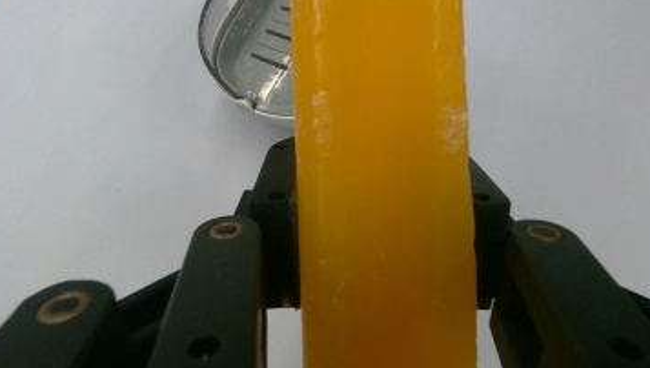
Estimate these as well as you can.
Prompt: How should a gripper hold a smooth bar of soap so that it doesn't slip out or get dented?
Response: Grip it evenly on both sides with firm but gentle pressure.

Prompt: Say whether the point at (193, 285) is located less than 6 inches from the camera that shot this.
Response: yes

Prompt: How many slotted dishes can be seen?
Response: Just one

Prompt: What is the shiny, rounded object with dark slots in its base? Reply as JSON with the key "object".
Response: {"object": "soap dish"}

